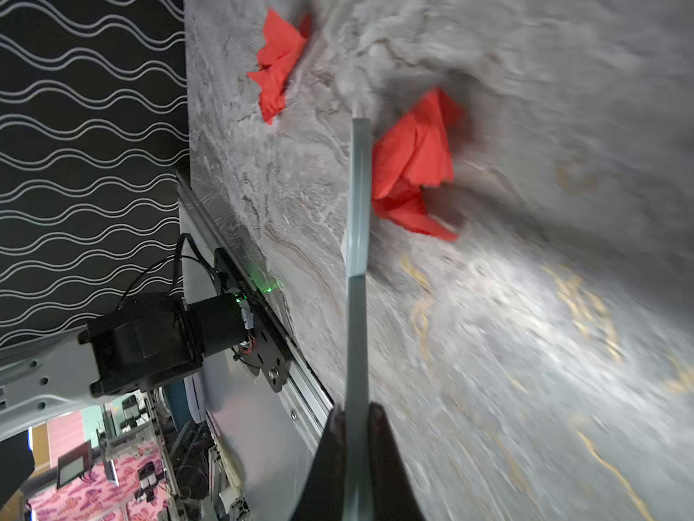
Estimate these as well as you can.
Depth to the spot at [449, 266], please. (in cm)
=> 16.1
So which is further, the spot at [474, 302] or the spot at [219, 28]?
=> spot at [219, 28]
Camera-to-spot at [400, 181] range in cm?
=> 14.8
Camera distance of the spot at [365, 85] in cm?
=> 17.9
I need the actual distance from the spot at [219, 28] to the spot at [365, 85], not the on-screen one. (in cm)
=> 23.1
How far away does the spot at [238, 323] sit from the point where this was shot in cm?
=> 36.2
